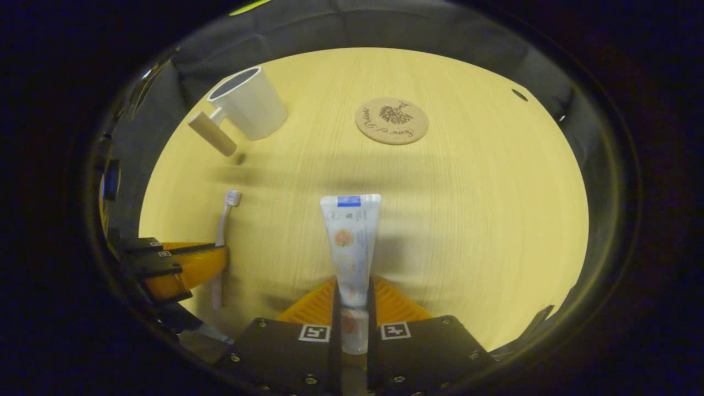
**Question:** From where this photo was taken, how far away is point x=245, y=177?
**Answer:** ~19.0 centimeters.

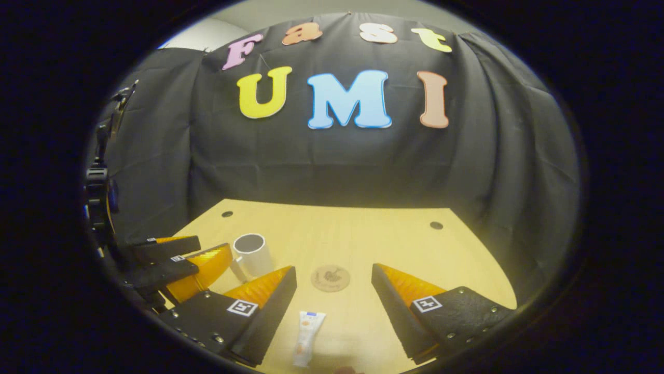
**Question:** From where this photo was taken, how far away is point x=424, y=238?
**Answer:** ~46.0 centimeters.

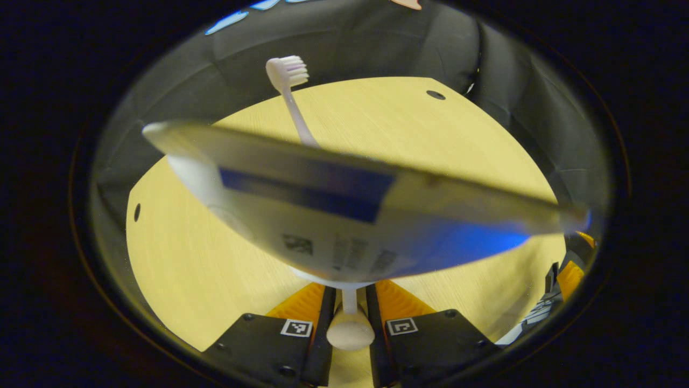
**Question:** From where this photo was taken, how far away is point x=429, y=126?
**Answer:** ~19.1 centimeters.

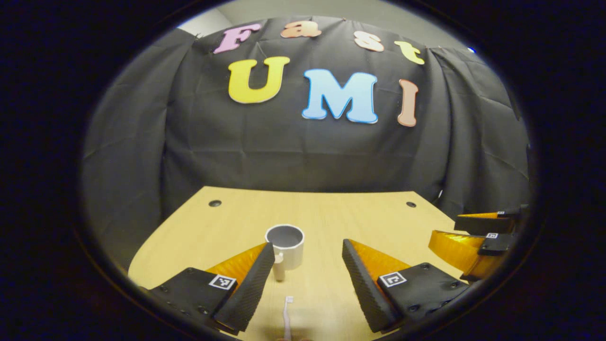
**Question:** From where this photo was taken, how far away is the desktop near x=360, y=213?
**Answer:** ~51.7 centimeters.

